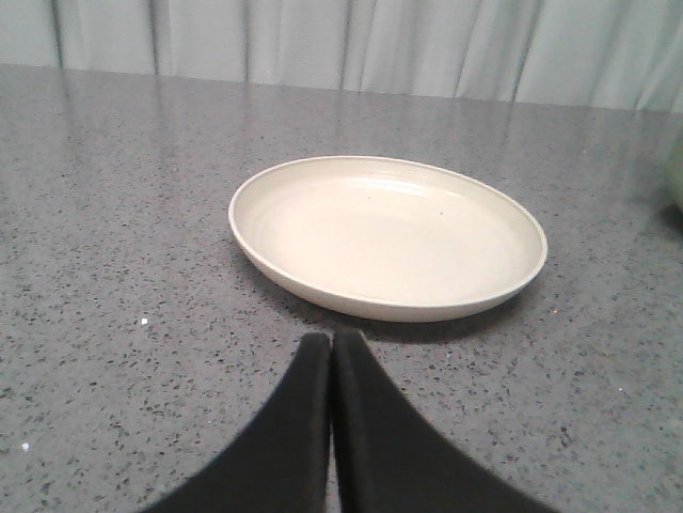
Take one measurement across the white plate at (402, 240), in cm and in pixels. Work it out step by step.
True span ≈ 18.1 cm
Opposite edges: (230, 218), (545, 260)
Apparent span = √((545 − 230)² + (260 − 218)²) = 318 px
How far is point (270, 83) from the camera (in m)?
0.727
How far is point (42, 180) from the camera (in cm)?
40.5
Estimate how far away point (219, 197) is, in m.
0.402
